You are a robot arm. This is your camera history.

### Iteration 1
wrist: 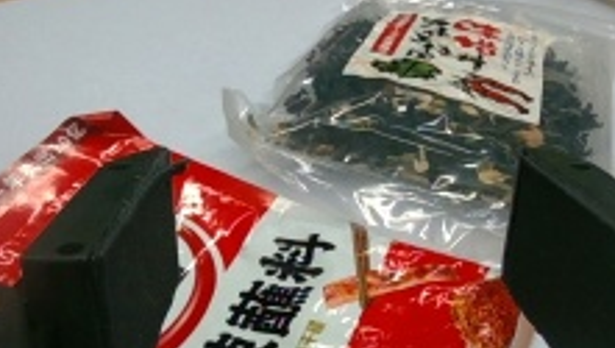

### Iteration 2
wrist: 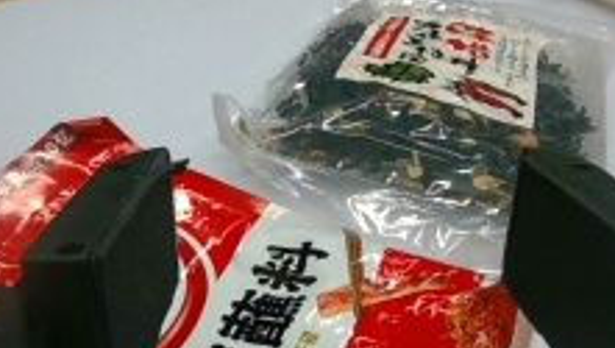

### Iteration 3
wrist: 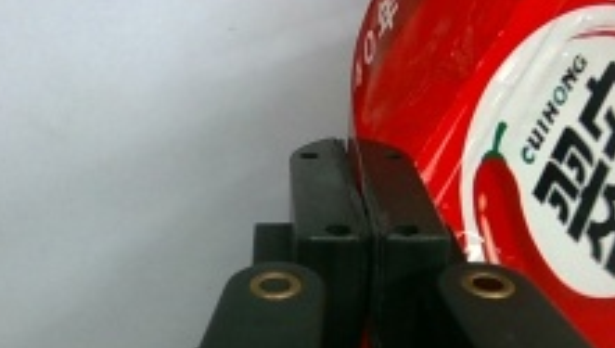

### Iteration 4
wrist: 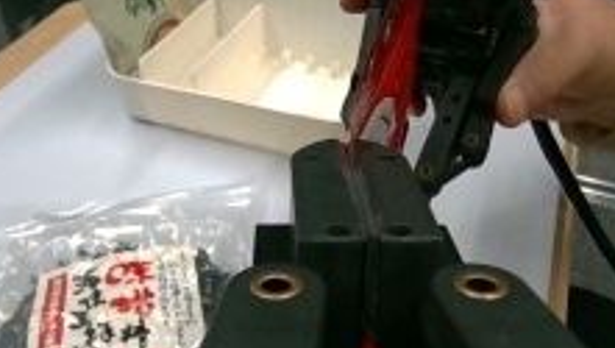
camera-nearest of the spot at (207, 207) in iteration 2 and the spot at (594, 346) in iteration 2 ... the spot at (594, 346) in iteration 2
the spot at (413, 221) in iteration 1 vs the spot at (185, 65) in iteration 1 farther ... the spot at (185, 65) in iteration 1
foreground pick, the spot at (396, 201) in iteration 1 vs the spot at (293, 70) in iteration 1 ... the spot at (396, 201) in iteration 1
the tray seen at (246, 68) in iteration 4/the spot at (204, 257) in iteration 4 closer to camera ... the spot at (204, 257) in iteration 4
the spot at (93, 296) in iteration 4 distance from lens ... 364 mm
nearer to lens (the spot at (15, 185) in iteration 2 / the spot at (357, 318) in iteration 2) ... the spot at (357, 318) in iteration 2
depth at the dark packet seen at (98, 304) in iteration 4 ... 358 mm
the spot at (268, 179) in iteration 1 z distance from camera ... 289 mm
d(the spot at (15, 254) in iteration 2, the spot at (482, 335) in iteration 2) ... 170 mm
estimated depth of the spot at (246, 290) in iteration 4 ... 76 mm
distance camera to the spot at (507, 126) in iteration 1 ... 290 mm
